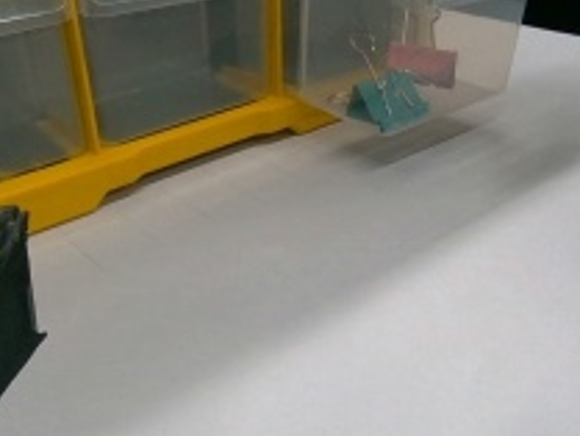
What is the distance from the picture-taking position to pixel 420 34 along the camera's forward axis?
0.30 metres

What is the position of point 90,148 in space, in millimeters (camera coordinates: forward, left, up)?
(294, 100, 35)

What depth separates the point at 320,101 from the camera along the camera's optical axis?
343 mm

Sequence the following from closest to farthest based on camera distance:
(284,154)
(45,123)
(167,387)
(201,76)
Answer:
(167,387) < (45,123) < (201,76) < (284,154)

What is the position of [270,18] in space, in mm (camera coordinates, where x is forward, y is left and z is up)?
(339, 11, 114)

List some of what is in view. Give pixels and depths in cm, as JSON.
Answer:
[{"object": "teal binder clip", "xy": [389, 101], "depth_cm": 31.5}, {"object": "pink binder clip", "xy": [425, 65], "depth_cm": 31.8}]

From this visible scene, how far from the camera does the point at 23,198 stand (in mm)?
269

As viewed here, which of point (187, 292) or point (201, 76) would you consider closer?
point (187, 292)

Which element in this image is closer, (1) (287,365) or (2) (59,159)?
(1) (287,365)

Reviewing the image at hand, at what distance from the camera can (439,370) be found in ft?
0.69

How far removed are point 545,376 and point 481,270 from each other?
6.1cm

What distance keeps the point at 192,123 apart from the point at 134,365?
0.526ft

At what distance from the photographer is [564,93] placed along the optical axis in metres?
0.45

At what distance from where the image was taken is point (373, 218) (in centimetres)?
29.8

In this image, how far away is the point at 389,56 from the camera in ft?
0.98

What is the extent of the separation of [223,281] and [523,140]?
0.22 meters

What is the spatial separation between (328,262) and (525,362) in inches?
3.48

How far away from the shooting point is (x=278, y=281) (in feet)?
0.83
